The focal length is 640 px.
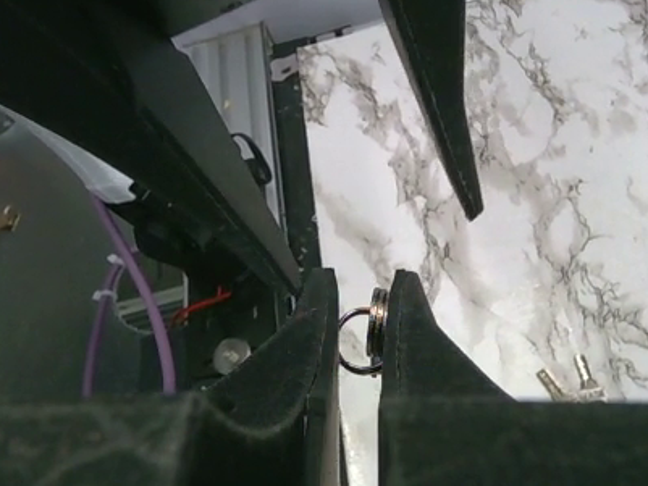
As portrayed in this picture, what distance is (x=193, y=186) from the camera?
0.475 feet

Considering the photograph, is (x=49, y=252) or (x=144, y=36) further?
(x=49, y=252)

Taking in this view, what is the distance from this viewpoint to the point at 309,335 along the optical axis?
10.4 centimetres

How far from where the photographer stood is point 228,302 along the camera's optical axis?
1.736ft

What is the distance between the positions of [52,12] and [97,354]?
18.57 inches

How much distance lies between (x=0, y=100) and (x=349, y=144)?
0.475 meters

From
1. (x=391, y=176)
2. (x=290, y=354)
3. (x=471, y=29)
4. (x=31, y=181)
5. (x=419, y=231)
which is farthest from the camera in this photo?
(x=31, y=181)

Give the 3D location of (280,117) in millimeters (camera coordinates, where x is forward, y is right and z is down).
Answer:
(629, -42, -125)

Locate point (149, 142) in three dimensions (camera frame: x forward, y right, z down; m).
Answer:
(0.134, -0.035, -0.021)

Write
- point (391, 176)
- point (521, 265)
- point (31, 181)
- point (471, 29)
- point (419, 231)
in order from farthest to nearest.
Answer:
1. point (31, 181)
2. point (471, 29)
3. point (391, 176)
4. point (419, 231)
5. point (521, 265)

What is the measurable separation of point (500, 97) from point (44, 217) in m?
0.445

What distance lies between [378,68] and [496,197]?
0.641 ft

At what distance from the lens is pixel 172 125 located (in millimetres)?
139

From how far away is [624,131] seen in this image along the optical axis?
502mm

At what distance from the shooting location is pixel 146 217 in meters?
0.440

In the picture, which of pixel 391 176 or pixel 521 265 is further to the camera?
pixel 391 176

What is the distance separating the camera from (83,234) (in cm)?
61.3

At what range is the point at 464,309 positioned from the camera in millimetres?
470

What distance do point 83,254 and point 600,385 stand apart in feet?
1.480

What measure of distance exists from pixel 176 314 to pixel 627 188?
1.231 ft

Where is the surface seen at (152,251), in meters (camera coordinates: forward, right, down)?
(0.477, -0.122, 0.005)

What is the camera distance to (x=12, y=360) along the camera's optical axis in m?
0.565

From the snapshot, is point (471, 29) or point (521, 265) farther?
point (471, 29)
